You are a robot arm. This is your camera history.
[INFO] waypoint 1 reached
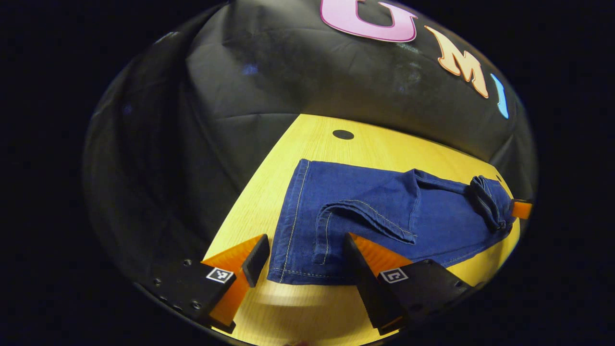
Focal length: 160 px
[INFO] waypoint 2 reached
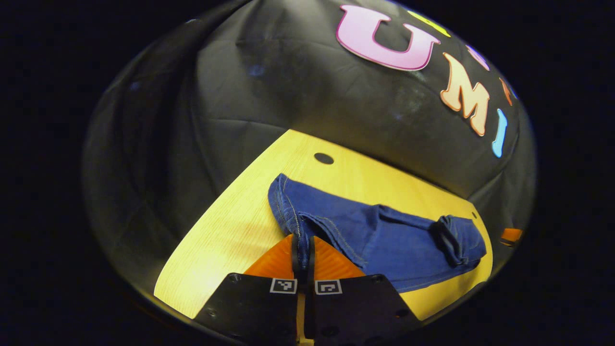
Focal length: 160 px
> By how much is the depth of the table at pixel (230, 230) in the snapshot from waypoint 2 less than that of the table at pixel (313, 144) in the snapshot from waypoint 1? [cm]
15.5 cm
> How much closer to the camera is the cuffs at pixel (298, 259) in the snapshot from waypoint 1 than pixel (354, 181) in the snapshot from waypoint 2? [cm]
22.9 cm
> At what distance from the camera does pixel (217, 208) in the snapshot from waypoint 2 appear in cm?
20.0 cm
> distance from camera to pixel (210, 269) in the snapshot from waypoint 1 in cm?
6.3 cm
